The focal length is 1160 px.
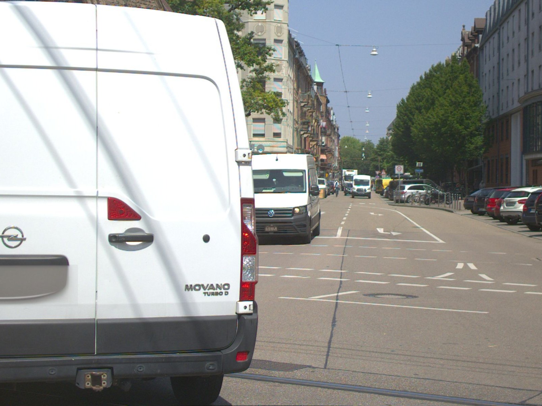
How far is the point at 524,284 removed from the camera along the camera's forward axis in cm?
1957

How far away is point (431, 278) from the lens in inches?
782

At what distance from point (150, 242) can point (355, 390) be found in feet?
8.77

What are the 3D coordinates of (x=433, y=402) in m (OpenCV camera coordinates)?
(1.12, 1.37, 8.02)

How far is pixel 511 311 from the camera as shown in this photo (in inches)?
582

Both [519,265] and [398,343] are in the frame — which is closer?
[398,343]

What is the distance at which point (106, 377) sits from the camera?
639cm

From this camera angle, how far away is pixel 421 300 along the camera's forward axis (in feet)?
51.8

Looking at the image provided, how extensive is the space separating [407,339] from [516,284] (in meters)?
8.36

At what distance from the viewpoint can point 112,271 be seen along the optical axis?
642cm

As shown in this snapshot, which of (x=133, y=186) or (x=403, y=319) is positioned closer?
(x=133, y=186)

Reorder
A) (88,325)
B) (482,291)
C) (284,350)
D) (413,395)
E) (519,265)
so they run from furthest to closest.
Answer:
1. (519,265)
2. (482,291)
3. (284,350)
4. (413,395)
5. (88,325)

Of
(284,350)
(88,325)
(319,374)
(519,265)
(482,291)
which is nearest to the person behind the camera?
(88,325)

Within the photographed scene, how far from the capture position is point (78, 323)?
6352mm

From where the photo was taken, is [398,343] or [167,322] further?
[398,343]

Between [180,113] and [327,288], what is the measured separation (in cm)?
1090

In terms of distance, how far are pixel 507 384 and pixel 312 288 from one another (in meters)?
8.39

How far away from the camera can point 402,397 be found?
8184 mm

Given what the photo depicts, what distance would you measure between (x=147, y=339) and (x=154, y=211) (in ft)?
2.32

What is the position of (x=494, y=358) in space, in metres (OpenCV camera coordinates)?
(1.99, 1.38, 10.37)

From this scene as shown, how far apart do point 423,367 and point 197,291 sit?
3.57m

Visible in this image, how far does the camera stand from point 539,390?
8706 millimetres

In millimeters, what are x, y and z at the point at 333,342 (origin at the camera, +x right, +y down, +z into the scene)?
(600, 1319, 11073)
